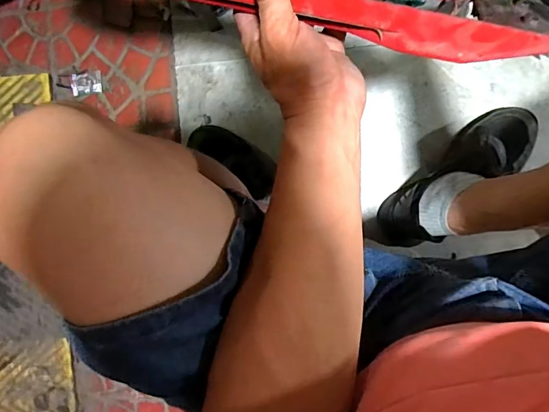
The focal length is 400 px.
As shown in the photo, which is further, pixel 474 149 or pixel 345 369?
pixel 474 149

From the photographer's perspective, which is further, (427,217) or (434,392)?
(427,217)

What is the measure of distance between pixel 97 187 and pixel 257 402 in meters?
0.166

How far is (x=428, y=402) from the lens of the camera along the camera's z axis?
25.8 cm

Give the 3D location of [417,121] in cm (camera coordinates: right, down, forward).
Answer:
(24.3, -14.6, 67.7)

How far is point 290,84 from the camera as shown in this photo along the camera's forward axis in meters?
0.278

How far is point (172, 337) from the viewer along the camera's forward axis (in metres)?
0.271

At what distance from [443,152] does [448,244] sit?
160mm

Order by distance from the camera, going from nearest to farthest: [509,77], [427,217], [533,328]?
1. [533,328]
2. [427,217]
3. [509,77]

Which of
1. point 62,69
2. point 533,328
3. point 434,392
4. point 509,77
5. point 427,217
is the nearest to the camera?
point 434,392

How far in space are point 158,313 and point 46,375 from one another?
0.692m

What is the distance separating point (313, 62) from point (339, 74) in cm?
2.9

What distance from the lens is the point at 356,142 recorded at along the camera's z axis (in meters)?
0.303

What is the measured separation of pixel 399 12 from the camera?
0.281m

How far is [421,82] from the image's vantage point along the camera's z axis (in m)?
0.667

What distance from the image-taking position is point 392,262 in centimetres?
44.3

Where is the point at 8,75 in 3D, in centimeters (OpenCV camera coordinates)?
(-50.7, -25.0, 72.2)

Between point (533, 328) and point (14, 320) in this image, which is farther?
point (14, 320)

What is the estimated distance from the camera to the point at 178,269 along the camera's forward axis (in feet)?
0.866

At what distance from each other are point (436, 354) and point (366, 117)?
0.465m

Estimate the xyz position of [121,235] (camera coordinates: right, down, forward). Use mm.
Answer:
(-92, 17, 239)

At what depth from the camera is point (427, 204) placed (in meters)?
0.584

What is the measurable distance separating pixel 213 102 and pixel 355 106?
16.92 inches
